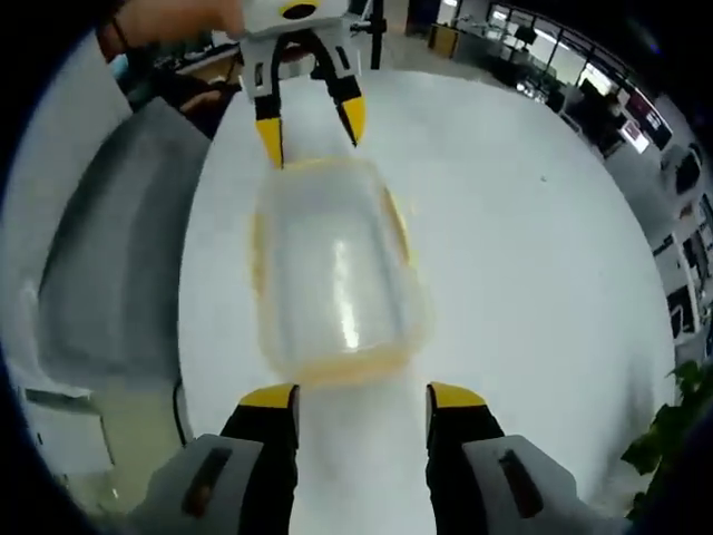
**Question:** Find the distance between the spot at pixel (406, 317) and the camera.
1) 0.460 m
2) 0.218 m
3) 0.967 m
**Answer:** 2

**Question:** Is it more than 0.12 m from the camera to the spot at pixel (485, 253)?
1) Yes
2) No
**Answer:** 1

**Question:** Based on this photo, what's the distance between the spot at pixel (485, 253) and the spot at pixel (406, 317)?
1) 0.189 m
2) 0.126 m
**Answer:** 2

